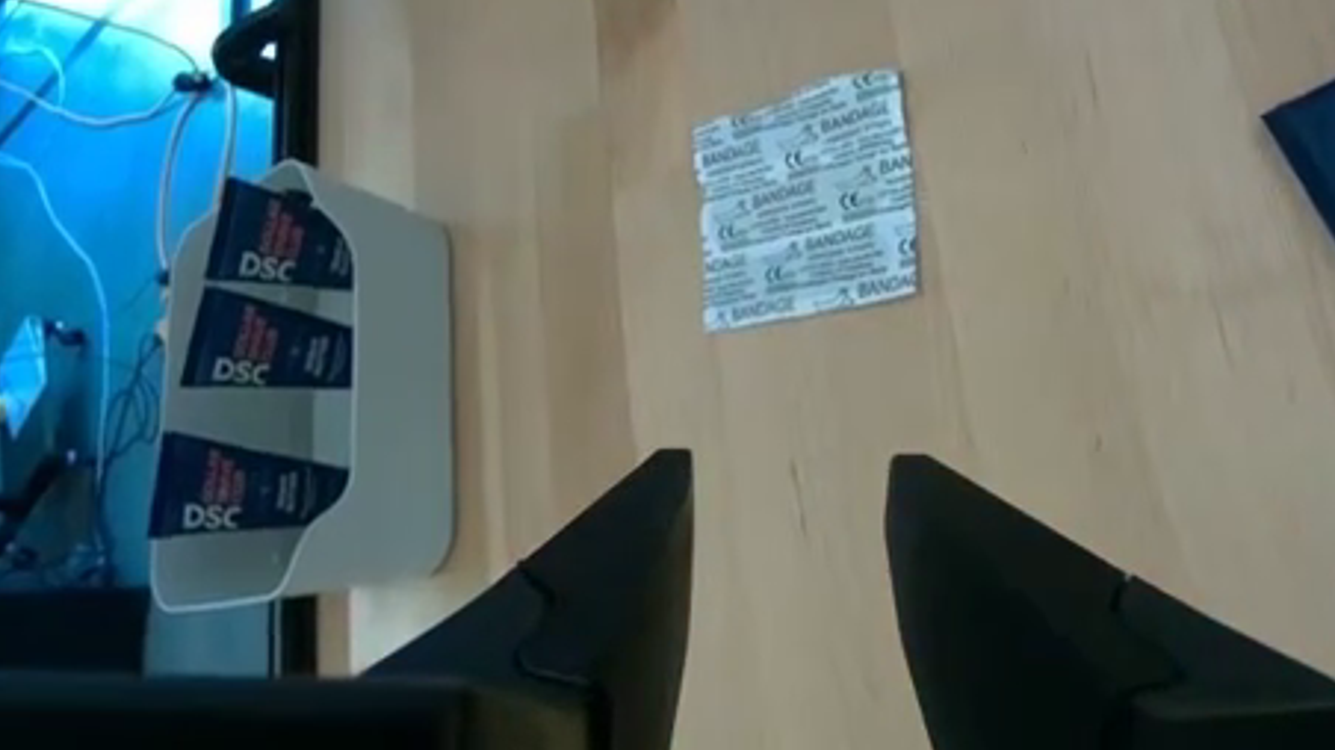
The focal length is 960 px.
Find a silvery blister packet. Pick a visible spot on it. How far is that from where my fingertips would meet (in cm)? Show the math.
Where the fingertips would meet: at (788, 492), depth: about 11.0 cm
Silvery blister packet: at (807, 202), depth: about 34.6 cm
Ahead = object depth - fingertip depth = 34.6 - 11.0 = 23.6 cm
Right of the fingertips: about 2.9 cm
Down from the fingertips: about -6.3 cm
Straight-line distance = sqrt(ahead^2 + right^2 + down^2) = sqrt(23.6^2 + 2.9^2 + (-6.3)^2) = 24.6 cm
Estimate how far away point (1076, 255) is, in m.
0.28
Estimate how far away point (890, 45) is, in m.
0.34
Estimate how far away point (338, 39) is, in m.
0.59
